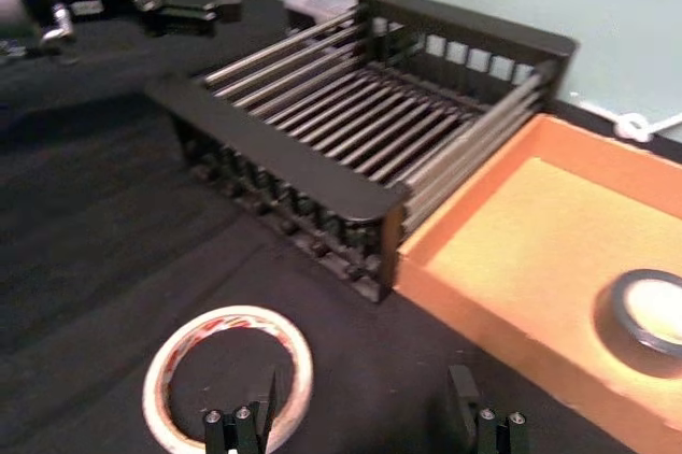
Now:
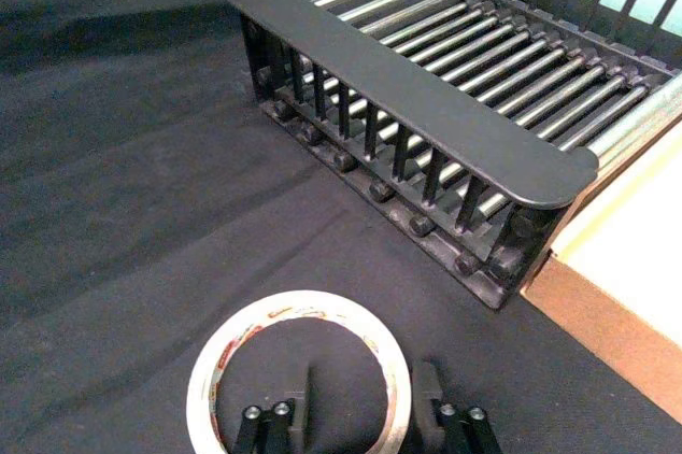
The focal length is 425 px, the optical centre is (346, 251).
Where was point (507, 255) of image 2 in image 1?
[373, 260]
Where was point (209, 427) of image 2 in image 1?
[164, 416]
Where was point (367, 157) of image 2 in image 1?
[274, 202]
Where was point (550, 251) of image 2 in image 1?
[397, 253]
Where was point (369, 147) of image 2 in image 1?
[275, 195]
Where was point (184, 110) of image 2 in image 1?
[128, 179]
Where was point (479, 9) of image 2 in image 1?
[364, 76]
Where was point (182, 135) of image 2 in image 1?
[128, 200]
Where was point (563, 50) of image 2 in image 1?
[427, 103]
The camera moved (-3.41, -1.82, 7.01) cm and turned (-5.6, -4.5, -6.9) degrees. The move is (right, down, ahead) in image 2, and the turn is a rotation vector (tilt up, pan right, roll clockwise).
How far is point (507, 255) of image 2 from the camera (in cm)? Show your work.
Same point in image 1: (373, 260)
Lens distortion: small
Without the rotation = (373, 260) rotated by (5.6, 4.5, 6.9) degrees = (408, 224)
Disparity in x = 408 - 507 = -99 px
Pixels from centre = 408 - 346 = 62 px
Depth = (focal length * move right - pixels from centre * move ahead) / disparity = (425 * (-3.41) - 62 * 7.01) / (-99) = (-1449.25 - 434.62) / (-99) = -1883.87 / (-99) = 19.0 cm
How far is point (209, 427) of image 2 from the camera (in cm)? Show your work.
Same point in image 1: (164, 416)
Lens distortion: small
Without the rotation = (164, 416) rotated by (5.6, 4.5, 6.9) degrees = (192, 346)
Disparity in y = 346 - 427 = -81 px
Pixels from centre = 346 - 251 = 95 px
Depth = (focal length * move down - pixels from centre * move ahead) / disparity = (425 * (-1.82) - 95 * 7.01) / (-81) = (-773.5 - 665.95) / (-81) = -1439.45 / (-81) = 17.8 cm
